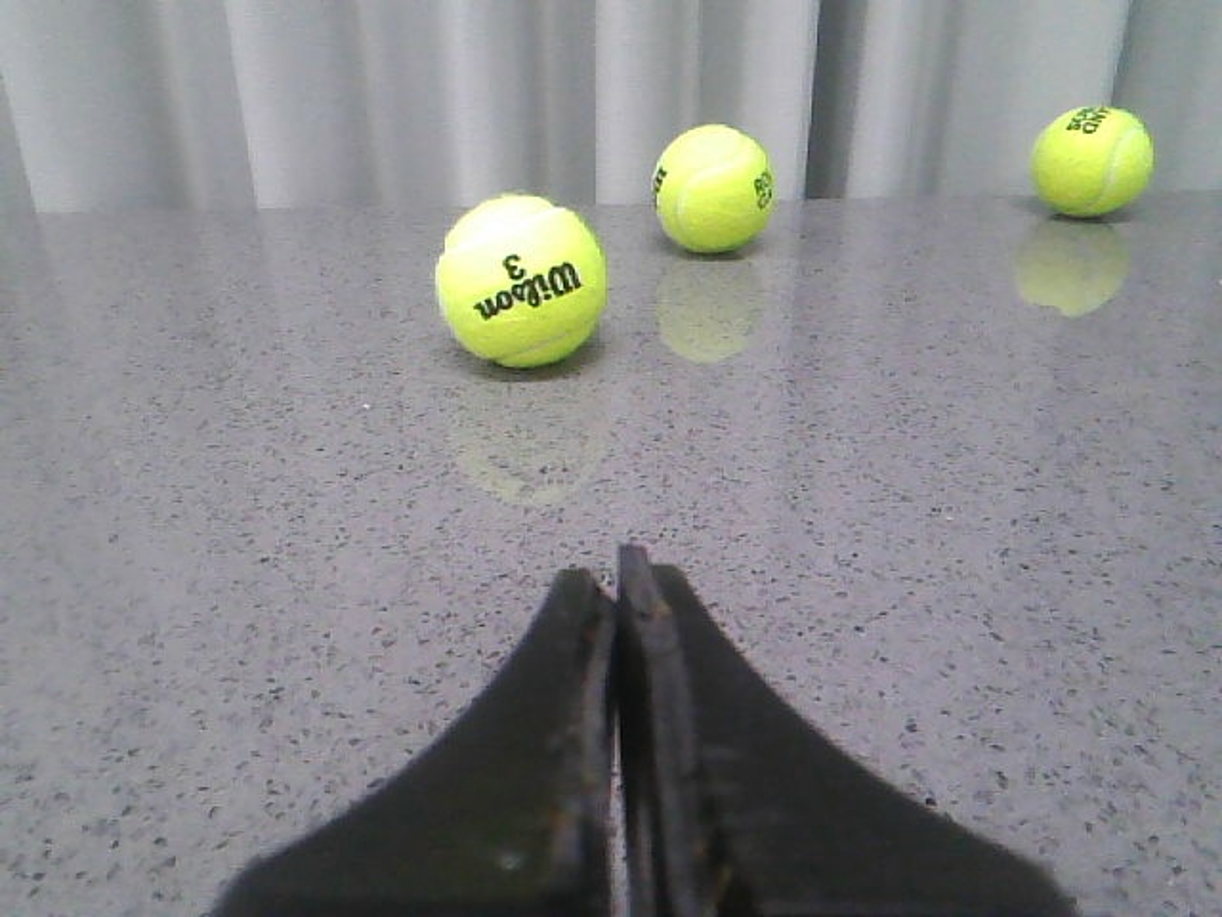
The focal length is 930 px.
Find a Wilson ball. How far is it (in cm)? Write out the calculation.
Location: (518, 279)
Endpoints: (436, 281), (608, 281)
Span in pixels = 608 - 436 = 172 px
Actual span ≈ 6.9 cm
Distance from the camera = focal length * actual span / span in pixels = 930 * 6.9 / 172 = 37.3 cm
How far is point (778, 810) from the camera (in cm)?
6.6
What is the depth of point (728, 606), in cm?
24.7
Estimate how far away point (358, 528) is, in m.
0.284
